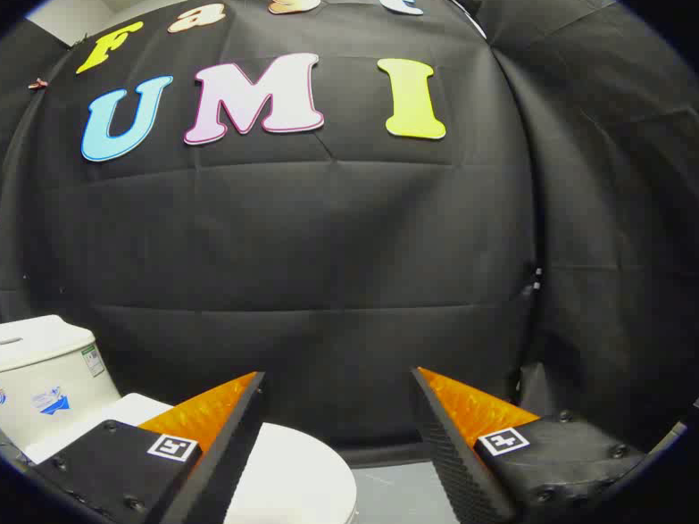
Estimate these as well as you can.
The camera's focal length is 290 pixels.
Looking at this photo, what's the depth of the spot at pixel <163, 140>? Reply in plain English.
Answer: I'd say 0.598 metres.
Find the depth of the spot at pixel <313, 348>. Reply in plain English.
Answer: That's 0.667 metres.
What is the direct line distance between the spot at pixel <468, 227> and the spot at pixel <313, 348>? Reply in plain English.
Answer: Somewhere around 0.514 metres.
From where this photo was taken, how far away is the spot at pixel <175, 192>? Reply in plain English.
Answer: Roughly 0.611 metres from the viewpoint.
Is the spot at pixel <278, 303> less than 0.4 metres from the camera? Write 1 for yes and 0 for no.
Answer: 0
